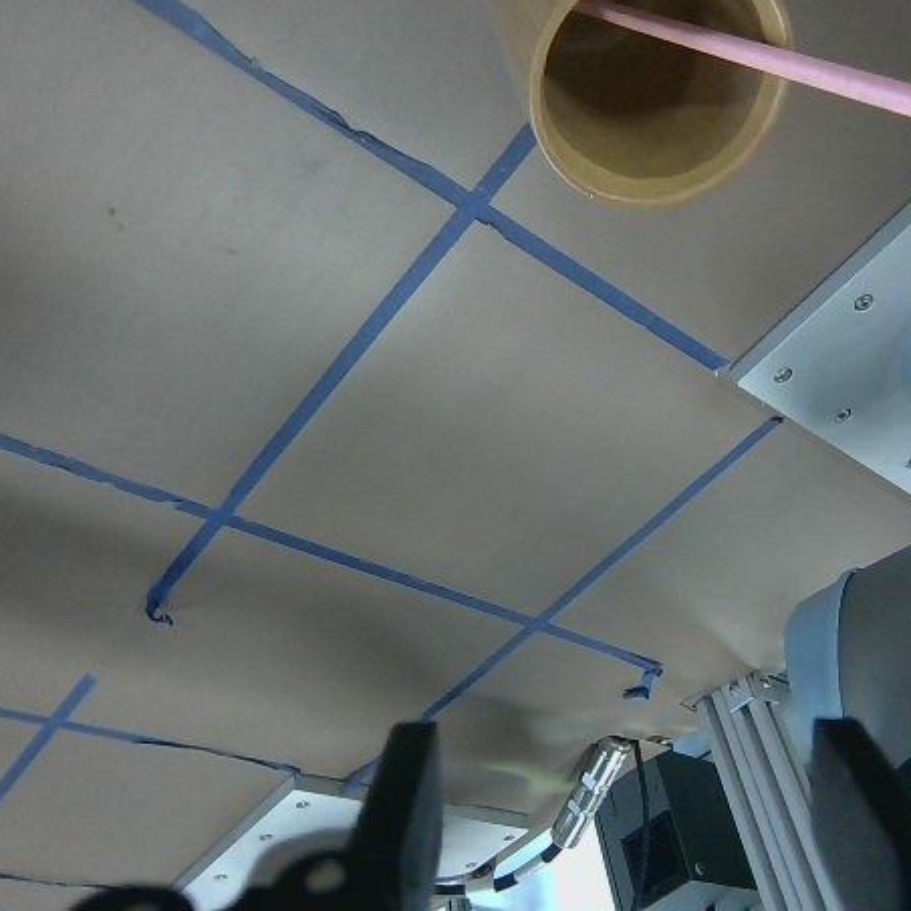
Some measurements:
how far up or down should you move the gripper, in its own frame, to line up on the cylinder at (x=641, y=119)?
14.7 centimetres up
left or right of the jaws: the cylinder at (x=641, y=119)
right
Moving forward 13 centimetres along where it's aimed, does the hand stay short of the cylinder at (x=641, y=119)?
yes
